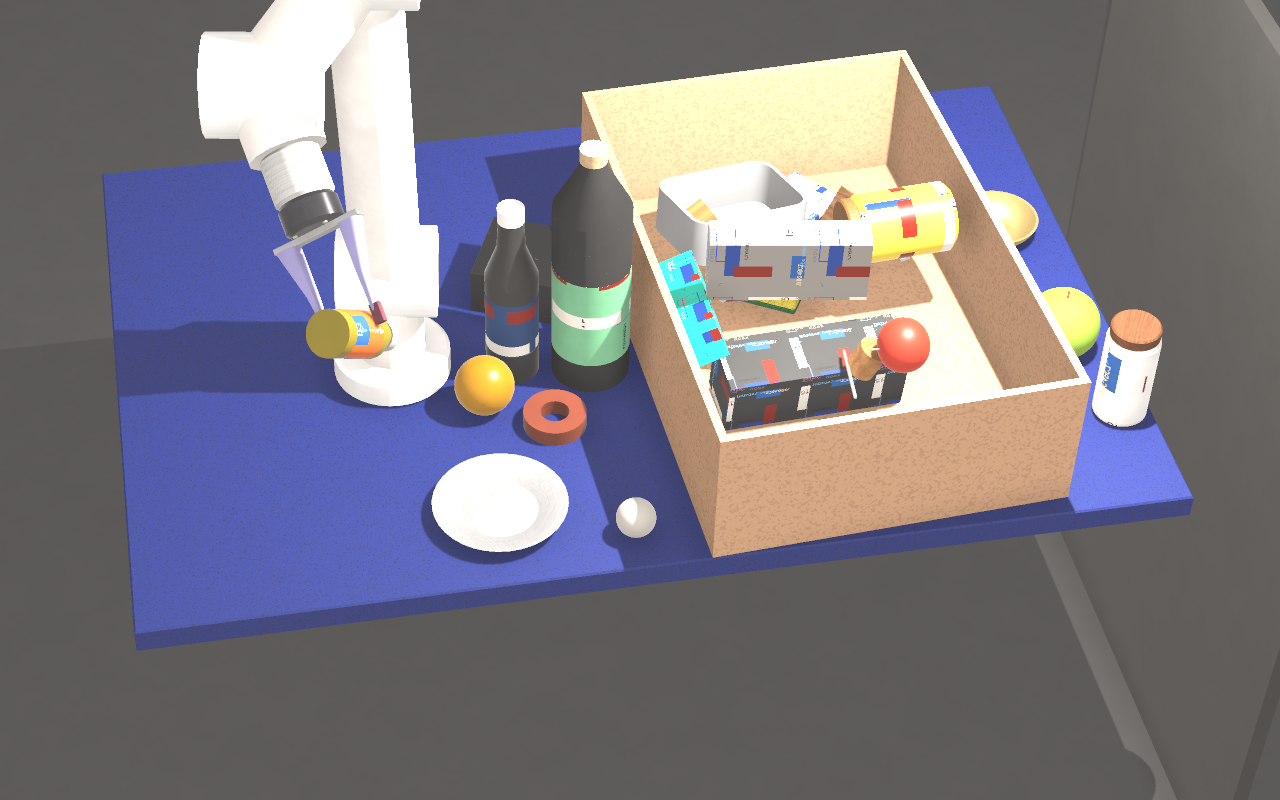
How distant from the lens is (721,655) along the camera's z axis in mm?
3489

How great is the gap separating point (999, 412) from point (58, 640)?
1498 mm

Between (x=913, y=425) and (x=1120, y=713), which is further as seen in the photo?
(x=1120, y=713)

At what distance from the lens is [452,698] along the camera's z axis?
342.1cm

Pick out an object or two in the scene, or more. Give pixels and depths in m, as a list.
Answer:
- bottle (512,296): 2.743 m

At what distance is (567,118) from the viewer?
171.90 inches

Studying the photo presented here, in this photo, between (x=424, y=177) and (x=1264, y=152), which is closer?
(x=1264, y=152)

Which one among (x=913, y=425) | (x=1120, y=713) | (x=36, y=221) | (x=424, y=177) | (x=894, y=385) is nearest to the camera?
(x=913, y=425)

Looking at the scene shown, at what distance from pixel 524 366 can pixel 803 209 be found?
0.385 meters

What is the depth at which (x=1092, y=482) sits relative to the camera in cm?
274.4

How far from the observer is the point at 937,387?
111.95 inches

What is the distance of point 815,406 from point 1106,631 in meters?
0.926

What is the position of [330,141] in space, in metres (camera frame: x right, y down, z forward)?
(-0.529, -0.442, 4.302)

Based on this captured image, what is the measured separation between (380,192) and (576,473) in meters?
0.385

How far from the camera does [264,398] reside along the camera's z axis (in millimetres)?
2806

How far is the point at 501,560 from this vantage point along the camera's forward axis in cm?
263.8

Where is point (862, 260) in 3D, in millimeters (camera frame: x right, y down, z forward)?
(241, -151, 2722)

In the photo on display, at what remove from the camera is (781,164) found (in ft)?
10.142
